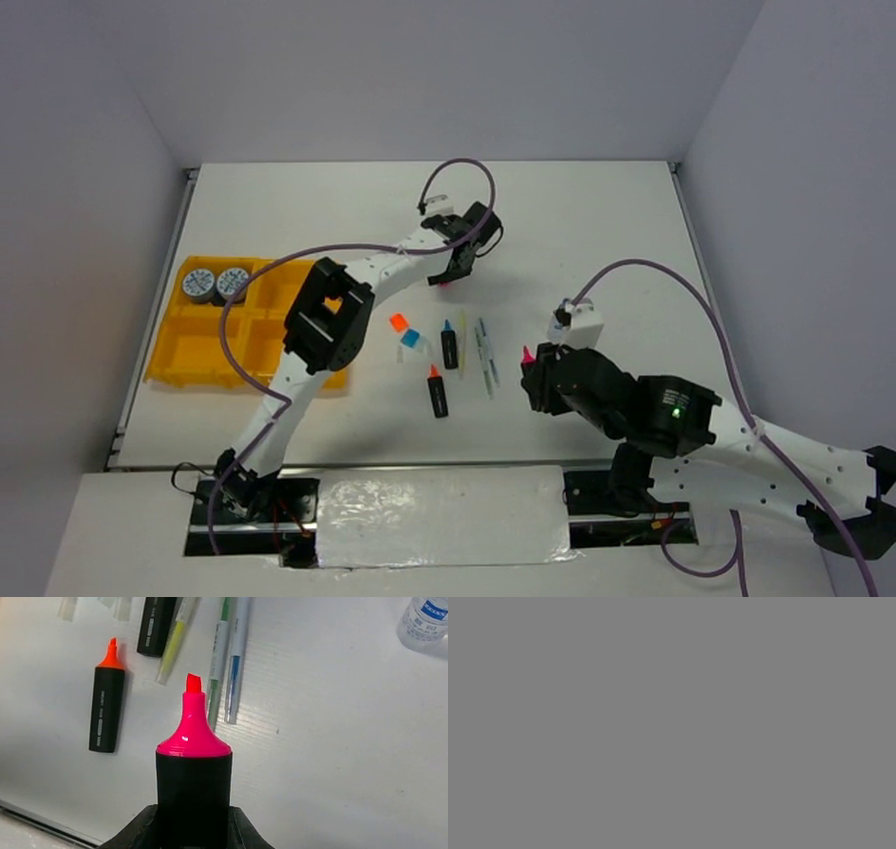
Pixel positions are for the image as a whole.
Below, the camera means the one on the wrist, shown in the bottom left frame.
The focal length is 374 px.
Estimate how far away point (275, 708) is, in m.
0.29
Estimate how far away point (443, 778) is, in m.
0.26
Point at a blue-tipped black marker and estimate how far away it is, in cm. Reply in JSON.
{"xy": [159, 604], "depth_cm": 30.8}
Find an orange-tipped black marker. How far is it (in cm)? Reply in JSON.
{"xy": [106, 704], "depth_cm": 32.0}
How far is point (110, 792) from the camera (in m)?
0.33
